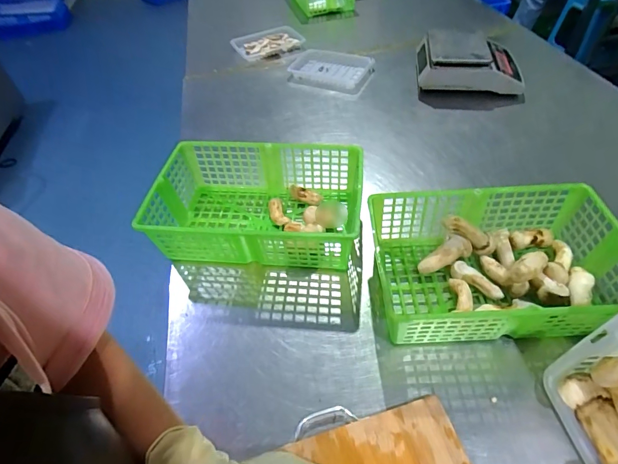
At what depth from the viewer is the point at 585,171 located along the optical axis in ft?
3.269

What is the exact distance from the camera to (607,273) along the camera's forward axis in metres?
0.534

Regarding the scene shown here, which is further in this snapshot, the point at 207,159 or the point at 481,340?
the point at 207,159

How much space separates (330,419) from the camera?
1.553 feet

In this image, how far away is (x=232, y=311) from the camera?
0.575 m

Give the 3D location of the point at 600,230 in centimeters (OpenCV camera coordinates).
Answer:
(42.8, -0.2, 54.7)

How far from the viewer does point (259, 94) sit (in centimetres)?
96.5

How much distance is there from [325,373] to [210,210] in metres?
0.365

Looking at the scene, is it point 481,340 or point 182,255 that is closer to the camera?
point 481,340

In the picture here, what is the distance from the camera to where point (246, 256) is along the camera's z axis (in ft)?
1.999

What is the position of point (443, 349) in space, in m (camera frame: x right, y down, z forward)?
(0.185, 0.162, 0.524)

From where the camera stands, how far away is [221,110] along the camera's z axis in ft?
3.053

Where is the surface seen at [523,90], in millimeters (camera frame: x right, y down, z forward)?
(532, -352, 909)

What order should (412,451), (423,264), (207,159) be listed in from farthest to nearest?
(207,159) → (423,264) → (412,451)

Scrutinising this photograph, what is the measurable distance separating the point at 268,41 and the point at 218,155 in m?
0.626

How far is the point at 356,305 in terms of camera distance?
57.3 cm

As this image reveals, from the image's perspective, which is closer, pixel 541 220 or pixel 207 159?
pixel 541 220

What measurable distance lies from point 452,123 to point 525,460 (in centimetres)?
66.8

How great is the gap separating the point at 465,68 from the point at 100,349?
92.6 centimetres

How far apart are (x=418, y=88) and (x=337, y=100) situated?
20.6cm

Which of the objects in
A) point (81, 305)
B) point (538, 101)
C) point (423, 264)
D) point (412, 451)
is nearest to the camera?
point (81, 305)

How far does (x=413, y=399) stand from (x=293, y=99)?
74.7 centimetres

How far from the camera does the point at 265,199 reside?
28.03 inches
